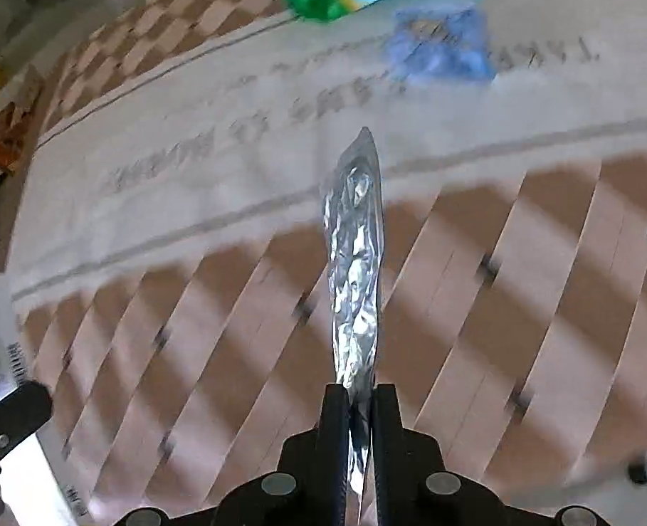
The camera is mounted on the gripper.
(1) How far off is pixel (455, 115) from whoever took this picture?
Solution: 29.5 centimetres
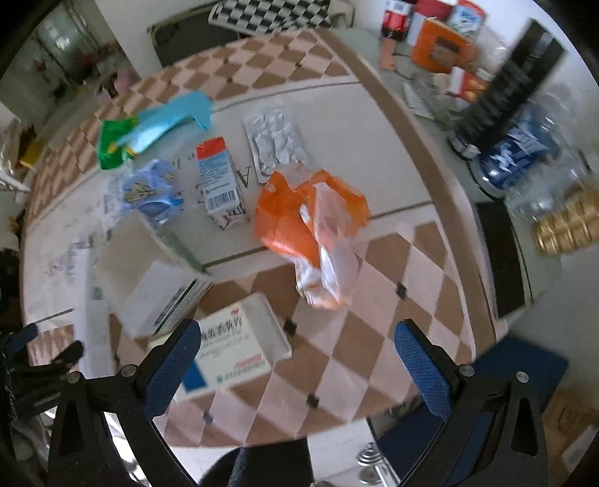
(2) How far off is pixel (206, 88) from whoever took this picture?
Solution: 28.8 centimetres
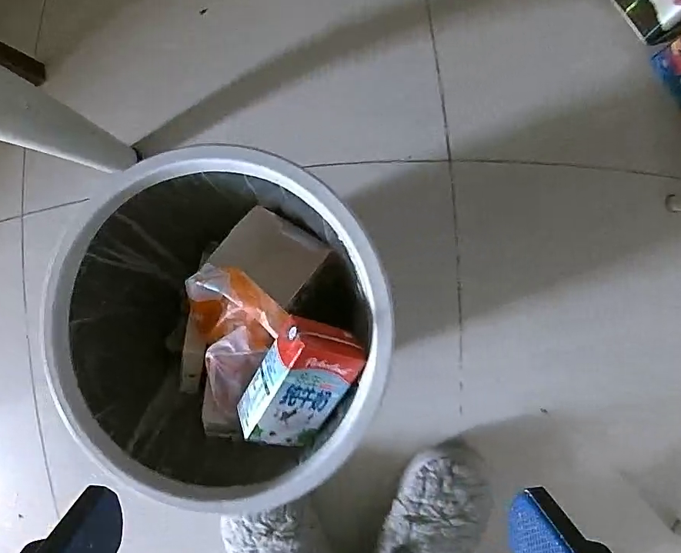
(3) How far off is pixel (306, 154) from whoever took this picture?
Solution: 56.3 centimetres
